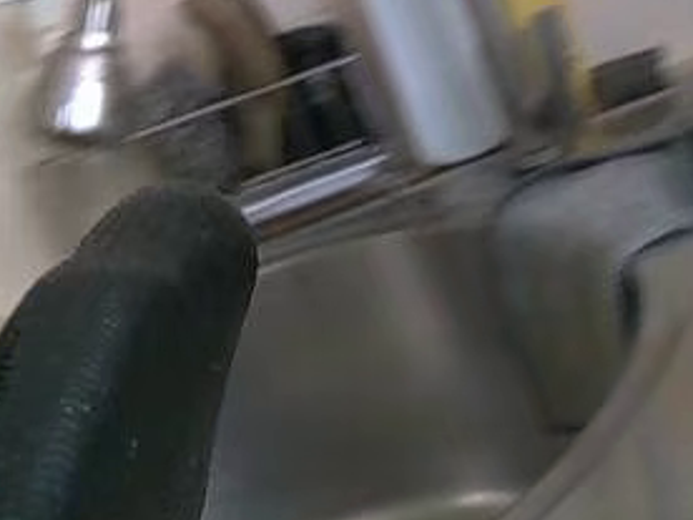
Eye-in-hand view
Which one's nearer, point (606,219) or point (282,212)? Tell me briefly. Point (606,219) is nearer.
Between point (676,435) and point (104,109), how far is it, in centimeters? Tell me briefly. The distance is about 25.3 centimeters.
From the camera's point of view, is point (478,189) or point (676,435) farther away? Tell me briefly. Probably point (478,189).
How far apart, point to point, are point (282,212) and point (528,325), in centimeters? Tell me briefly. I get 17.9 centimeters.
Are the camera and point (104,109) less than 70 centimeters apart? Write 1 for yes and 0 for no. 1
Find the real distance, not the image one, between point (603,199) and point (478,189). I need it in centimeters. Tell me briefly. I get 11.7 centimeters.
